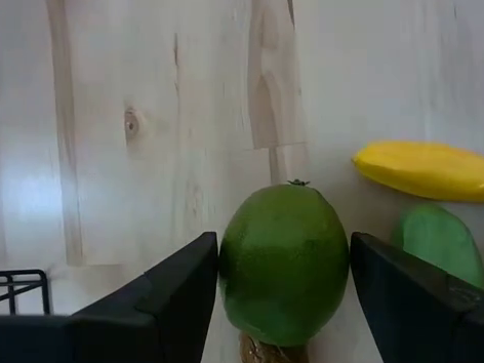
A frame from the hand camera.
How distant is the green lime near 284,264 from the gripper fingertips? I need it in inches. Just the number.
0.6

